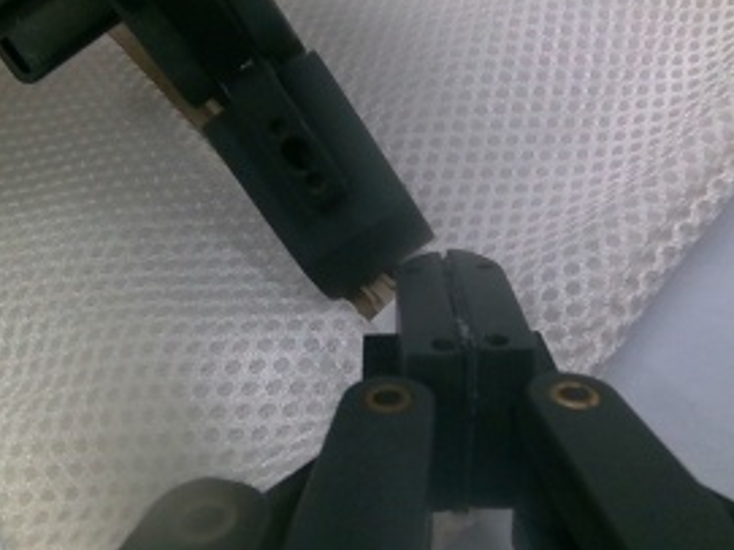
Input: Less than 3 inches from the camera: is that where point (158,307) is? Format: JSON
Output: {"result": false}
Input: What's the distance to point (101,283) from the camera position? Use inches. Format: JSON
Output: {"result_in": 4.5}
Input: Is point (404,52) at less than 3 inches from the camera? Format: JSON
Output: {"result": false}
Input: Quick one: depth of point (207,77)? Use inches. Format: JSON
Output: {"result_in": 4.3}
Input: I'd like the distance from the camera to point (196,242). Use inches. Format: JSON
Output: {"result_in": 4.8}
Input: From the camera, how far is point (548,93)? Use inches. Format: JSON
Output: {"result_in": 5.7}
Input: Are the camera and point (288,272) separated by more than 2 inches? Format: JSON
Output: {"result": true}
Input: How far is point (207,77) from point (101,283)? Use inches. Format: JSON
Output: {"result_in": 1.7}
